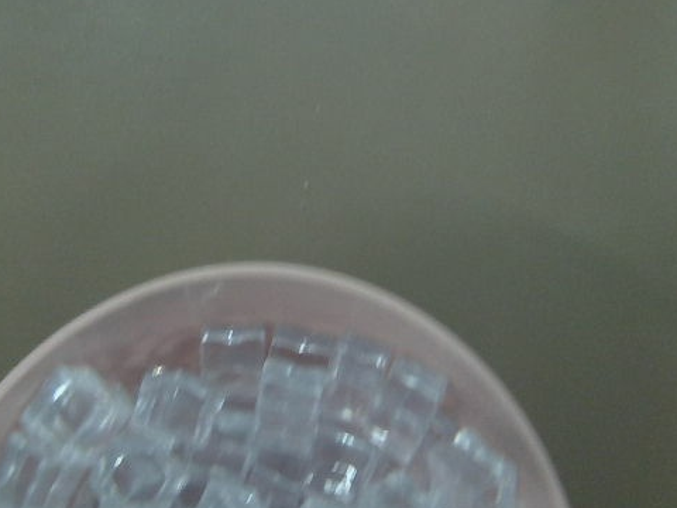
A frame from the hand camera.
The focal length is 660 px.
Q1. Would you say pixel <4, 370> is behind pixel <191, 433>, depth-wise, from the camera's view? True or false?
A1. true

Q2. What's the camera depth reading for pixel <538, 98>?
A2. roughly 0.351 m

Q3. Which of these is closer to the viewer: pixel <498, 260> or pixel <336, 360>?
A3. pixel <336, 360>

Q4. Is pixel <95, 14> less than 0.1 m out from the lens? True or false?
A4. false

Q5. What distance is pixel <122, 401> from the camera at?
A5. roughly 0.223 m

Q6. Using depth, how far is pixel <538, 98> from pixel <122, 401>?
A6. roughly 0.258 m

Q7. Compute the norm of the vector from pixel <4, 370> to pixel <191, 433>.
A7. roughly 0.114 m

